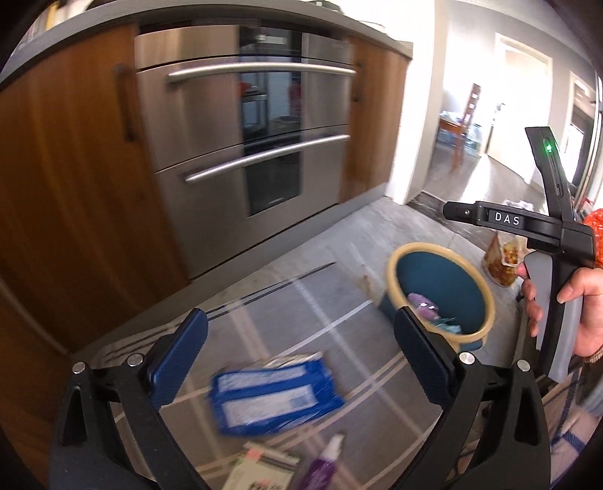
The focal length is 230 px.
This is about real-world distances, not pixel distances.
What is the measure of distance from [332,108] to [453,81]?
329.2 cm

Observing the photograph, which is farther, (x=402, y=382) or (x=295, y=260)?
(x=295, y=260)

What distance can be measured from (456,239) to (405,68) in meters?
0.823

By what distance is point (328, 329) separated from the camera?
36.2 centimetres

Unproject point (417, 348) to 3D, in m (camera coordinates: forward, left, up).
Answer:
(0.082, -0.050, -0.042)

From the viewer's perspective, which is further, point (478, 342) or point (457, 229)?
point (457, 229)

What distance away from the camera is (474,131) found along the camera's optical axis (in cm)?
212.5

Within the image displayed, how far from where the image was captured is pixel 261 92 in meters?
0.430

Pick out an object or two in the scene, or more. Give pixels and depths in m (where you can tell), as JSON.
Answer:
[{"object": "rug", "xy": [301, 301], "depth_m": 0.403}, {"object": "chair", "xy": [467, 124], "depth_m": 1.516}, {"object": "purple bottle", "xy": [320, 467]}, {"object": "flat paper pack", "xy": [260, 471]}]

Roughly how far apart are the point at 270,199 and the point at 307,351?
432 millimetres

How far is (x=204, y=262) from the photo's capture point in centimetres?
58.7

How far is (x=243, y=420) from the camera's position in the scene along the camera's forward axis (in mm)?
228

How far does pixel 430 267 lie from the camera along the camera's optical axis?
489 millimetres

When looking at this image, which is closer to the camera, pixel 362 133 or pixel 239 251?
pixel 239 251

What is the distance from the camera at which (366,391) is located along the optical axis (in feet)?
0.923

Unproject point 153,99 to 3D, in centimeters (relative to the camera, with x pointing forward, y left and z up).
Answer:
(29.1, 25.7, 26.4)

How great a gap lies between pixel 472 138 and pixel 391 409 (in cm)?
338.5

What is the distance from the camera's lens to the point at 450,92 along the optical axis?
2.251m
